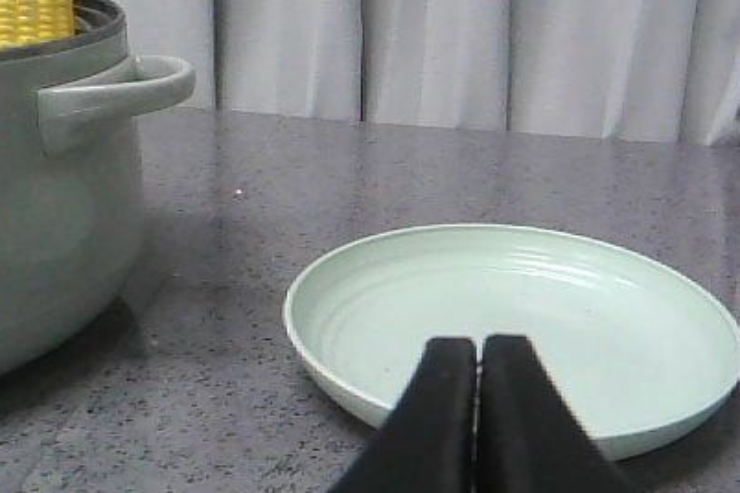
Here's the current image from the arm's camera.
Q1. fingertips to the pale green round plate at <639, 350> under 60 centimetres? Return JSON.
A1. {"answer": true}

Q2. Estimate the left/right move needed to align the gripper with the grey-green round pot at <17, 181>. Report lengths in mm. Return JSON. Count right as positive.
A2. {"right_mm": -162}

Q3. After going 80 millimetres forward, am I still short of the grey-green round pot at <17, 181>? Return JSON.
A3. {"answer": true}

